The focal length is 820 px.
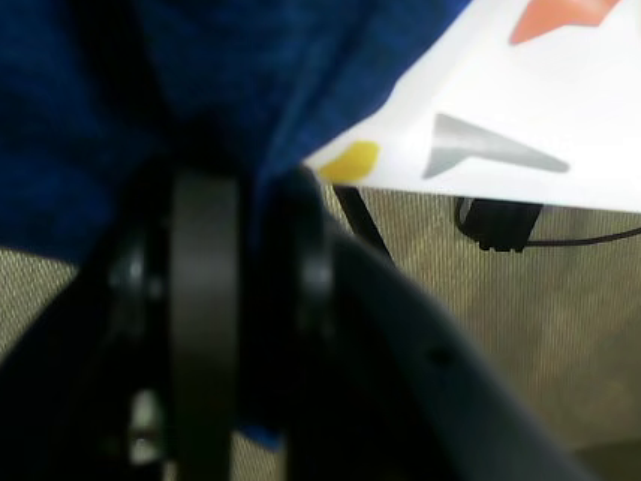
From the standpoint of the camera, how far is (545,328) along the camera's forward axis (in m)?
1.22

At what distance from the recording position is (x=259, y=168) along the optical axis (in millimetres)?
102

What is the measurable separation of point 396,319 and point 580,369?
4.214 ft

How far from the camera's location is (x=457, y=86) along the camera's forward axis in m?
0.12

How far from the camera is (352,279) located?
0.09 m

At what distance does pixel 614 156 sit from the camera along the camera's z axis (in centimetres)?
13.7

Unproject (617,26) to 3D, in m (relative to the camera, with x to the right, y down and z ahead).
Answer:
(0.044, -0.032, 0.130)

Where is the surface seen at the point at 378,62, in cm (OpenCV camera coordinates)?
(0.7, -2.2, 10.6)

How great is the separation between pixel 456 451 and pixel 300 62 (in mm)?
50

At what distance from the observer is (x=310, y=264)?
0.293 feet

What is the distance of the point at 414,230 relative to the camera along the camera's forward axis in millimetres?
1056

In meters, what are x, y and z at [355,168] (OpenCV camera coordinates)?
(0.005, -0.010, 0.121)

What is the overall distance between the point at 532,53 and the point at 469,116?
1.3 centimetres

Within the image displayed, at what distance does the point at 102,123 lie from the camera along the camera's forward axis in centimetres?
10.5

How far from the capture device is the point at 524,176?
131 millimetres
